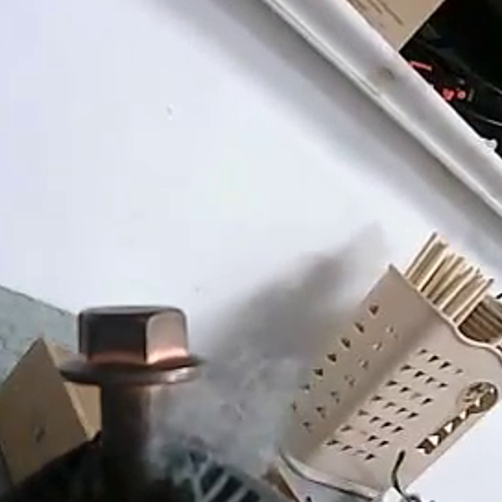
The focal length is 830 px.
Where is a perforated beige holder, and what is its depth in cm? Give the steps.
Location: (429, 355)
Edge pixels: (306, 473), (490, 289)
Apparent span = √((490 - 306)² + (473 - 289)²) = 260 px
Actual span ≈ 18.4 cm
Depth = focal length × actual span / apparent span = 830 × 18.4 / 260 = 58.7 cm
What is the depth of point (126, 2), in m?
0.450
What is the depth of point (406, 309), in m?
0.564
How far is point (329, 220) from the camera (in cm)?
61.5
